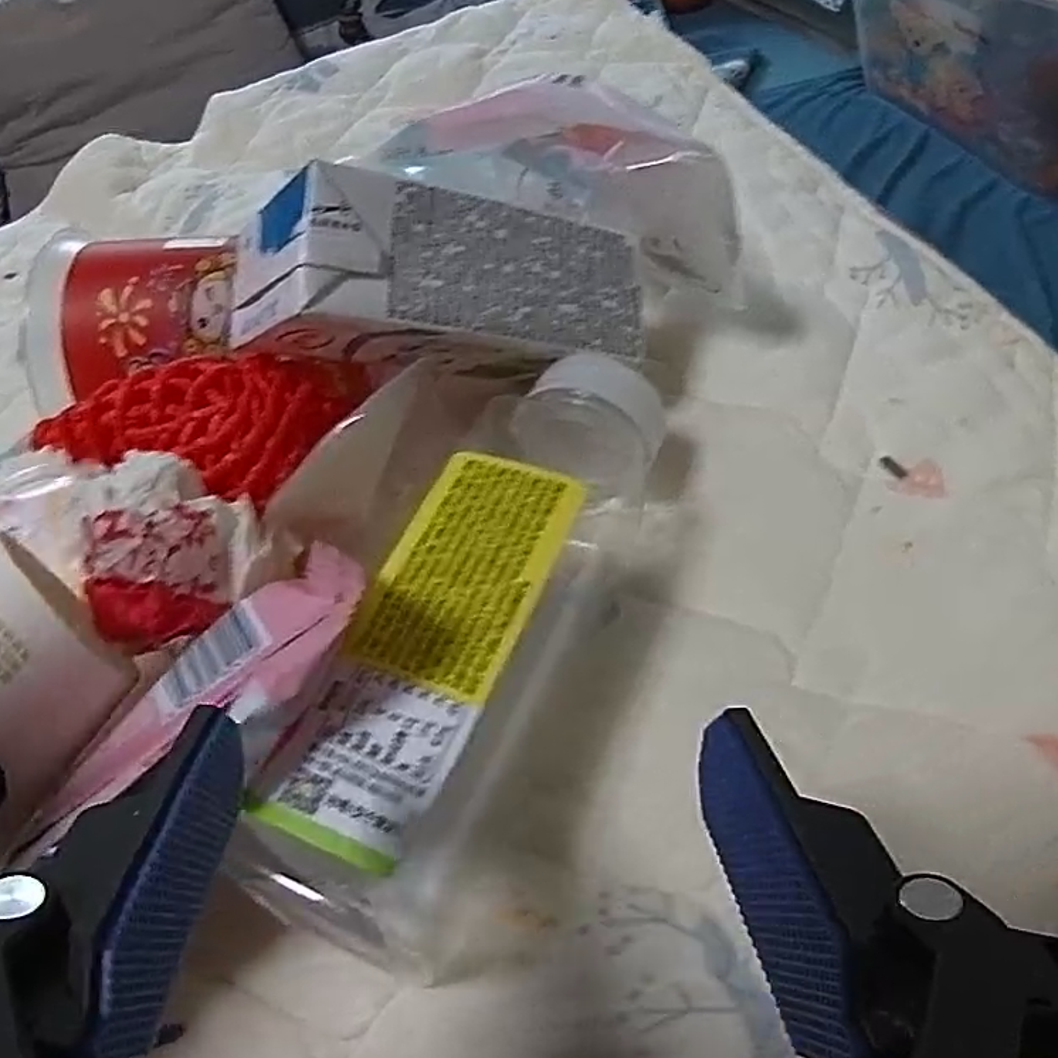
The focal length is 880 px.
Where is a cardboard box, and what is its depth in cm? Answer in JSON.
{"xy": [372, 265], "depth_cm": 20.8}
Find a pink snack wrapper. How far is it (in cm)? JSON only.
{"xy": [261, 663], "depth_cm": 16.9}
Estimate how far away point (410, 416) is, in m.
0.224
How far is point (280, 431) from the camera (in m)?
0.240
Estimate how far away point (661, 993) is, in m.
0.161
